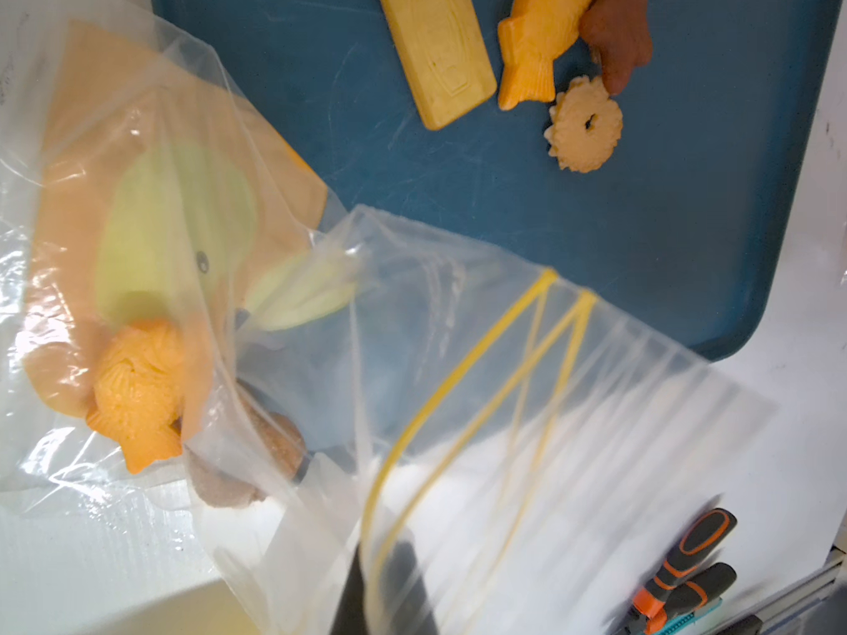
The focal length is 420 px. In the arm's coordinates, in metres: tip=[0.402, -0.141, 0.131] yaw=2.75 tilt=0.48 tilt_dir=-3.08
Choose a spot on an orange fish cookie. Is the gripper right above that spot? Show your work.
Orange fish cookie: pixel (138, 394)
Going straight down, the gripper lands at: (284, 382)
Gap right in the image ~ -0.055 m
Gap up in the image ~ 0.011 m, ignoring height (the point only appears below the landing spot because of the viewpoint)
Image right, in the arm's axes = (cos(yaw), sin(yaw)) = (cos(2.75), sin(2.75)) = (-0.924, 0.382)
Image up, in the arm's axes = (-sin(yaw), cos(yaw)) = (-0.382, -0.924)
Move = gap right * image right + gap up * image up = -0.055 * (-0.924, 0.382) + 0.011 * (-0.382, -0.924) = (0.047, -0.031) m
New position = tip + move = (0.402, -0.141) + (0.047, -0.031) = (0.449, -0.172) m
Distance to move = sqrt(0.047**2 + (-0.031)**2) = 0.056 m
Lined up (within 0.02 m)? 0.056 >= 0.02, so no
